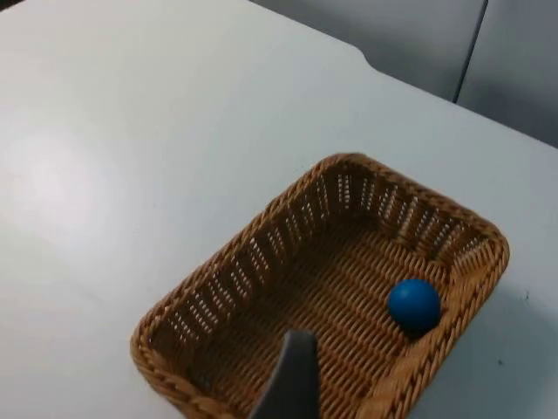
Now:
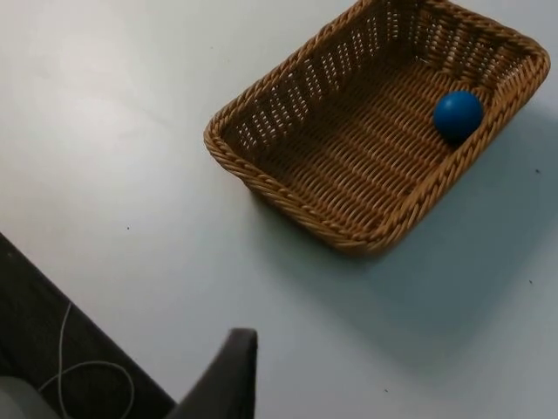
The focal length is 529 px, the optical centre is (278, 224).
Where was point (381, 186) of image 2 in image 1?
[333, 385]
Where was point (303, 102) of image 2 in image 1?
[249, 282]
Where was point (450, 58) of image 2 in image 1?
[404, 228]
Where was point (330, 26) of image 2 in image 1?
[279, 200]
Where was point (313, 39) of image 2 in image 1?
[259, 217]
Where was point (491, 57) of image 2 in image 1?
[447, 233]
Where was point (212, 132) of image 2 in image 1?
[140, 339]
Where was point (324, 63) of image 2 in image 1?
[271, 239]
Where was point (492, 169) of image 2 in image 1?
[452, 363]
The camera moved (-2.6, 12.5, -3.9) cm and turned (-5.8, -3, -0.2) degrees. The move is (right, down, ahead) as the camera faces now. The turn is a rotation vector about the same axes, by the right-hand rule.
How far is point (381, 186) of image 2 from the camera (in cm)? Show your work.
Match in image 1: (333, 385)
Lens distortion: small
Without the rotation = (333, 385) rotated by (5.8, 3, 0.2) degrees = (359, 329)
Parallax in y = 329 - 186 = 143 px
Pixels from centre = 329 - 224 = 105 px
Depth = (focal length * move down - pixels from centre * move ahead) / parallax = (529 * 12.5 - 105 * (-3.9)) / 143 = (6612.5 - (-409.5)) / 143 = 7022 / 143 = 49.1 cm
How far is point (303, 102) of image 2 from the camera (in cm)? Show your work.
Match in image 1: (249, 282)
Lens distortion: small
Without the rotation = (249, 282) rotated by (5.8, 3, 0.2) degrees = (277, 228)
Parallax in y = 228 - 102 = 126 px
Pixels from centre = 228 - 224 = 4 px
Depth = (focal length * move down - pixels from centre * move ahead) / parallax = (529 * 12.5 - 4 * (-3.9)) / 126 = (6612.5 - (-15.6)) / 126 = 6628.1 / 126 = 52.6 cm
